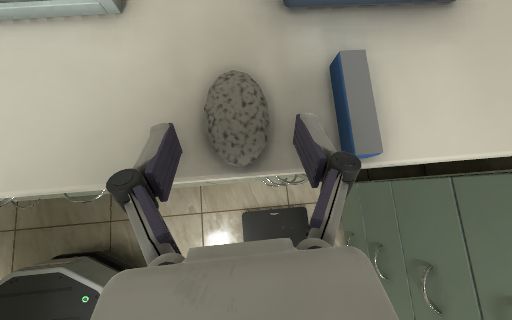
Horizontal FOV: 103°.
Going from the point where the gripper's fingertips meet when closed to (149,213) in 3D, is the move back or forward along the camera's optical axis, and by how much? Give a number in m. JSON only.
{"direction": "back", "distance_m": 0.054}

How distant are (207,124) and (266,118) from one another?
0.151 ft

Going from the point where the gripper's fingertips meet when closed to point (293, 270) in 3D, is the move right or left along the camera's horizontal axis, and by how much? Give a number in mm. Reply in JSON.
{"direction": "right", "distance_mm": 22}

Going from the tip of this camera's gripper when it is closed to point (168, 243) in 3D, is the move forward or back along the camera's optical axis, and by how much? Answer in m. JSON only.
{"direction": "back", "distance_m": 0.056}

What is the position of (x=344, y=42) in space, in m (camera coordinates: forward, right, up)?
(0.197, 0.085, 0.113)

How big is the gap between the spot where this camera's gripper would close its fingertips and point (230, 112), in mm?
29

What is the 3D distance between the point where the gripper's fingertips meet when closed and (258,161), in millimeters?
46

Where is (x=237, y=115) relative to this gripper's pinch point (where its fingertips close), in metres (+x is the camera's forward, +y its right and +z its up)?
(0.018, -0.002, 0.020)

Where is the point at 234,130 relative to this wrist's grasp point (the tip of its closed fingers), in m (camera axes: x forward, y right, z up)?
(0.017, -0.004, 0.008)

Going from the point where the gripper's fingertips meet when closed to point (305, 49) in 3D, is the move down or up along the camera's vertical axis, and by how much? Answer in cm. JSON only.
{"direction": "up", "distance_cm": 9.1}

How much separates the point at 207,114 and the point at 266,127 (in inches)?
1.85

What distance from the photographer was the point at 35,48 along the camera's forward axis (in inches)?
7.19

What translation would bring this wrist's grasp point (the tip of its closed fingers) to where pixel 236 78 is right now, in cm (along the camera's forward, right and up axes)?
(2.5, -0.3, 5.0)

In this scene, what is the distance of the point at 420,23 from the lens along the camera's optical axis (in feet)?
0.668

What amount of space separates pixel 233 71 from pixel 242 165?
0.253ft

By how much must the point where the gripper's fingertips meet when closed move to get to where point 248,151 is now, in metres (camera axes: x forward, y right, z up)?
(0.019, 0.007, -0.007)

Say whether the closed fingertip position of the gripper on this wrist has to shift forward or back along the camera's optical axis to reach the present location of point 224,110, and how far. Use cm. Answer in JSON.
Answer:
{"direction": "forward", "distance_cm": 1.8}

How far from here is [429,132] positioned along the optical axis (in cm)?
18.7

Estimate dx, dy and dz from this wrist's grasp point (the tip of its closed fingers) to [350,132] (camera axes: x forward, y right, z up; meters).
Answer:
(0.027, 0.087, 0.008)

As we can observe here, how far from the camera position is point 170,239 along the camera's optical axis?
81 millimetres
